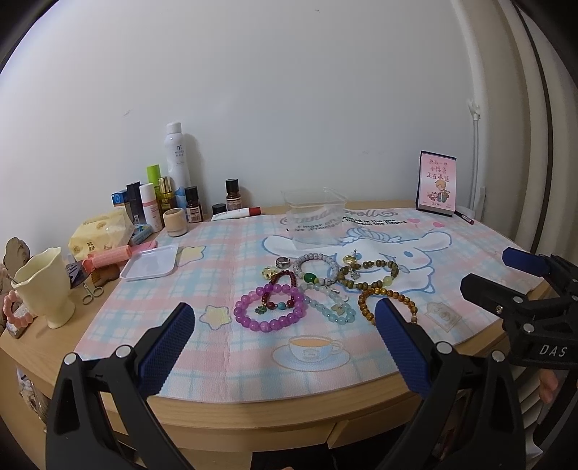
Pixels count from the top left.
Is the separation between the wooden desk at 253,416 and the camera under 20 centimetres? (Y/N) Y
Is the spot at pixel 423,268 farther from the camera than the spot at pixel 367,351? (Y/N) Y
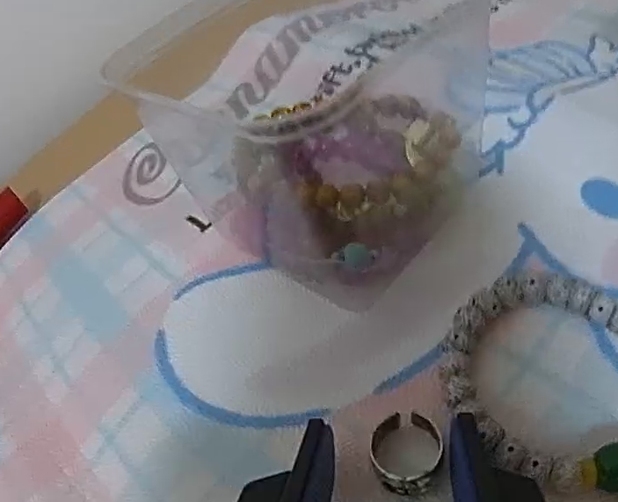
Is the separation between the spot at pixel 150,63 and the camera under 7.3 centimetres? (Y/N) N
Is the spot at pixel 294,378 farther from the camera than the spot at pixel 184,130? (Y/N) Y
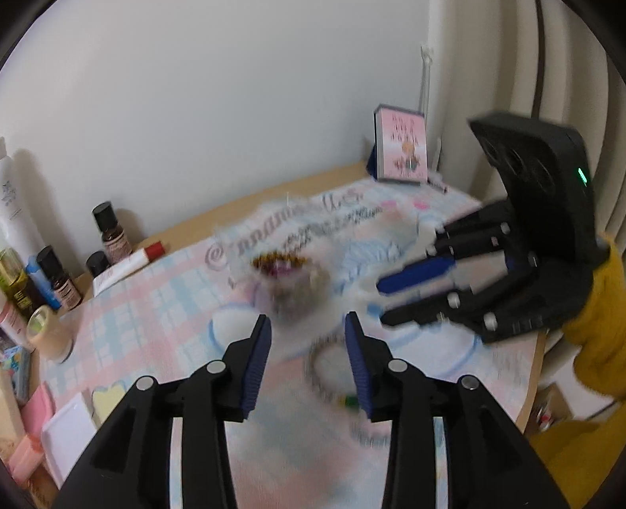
Is the separation between the cream tube at 129,266 and the camera under 40 centimetres? (Y/N) Y
Is the spot at pixel 284,233 farther from the camera than the box at 292,282? (Y/N) Y
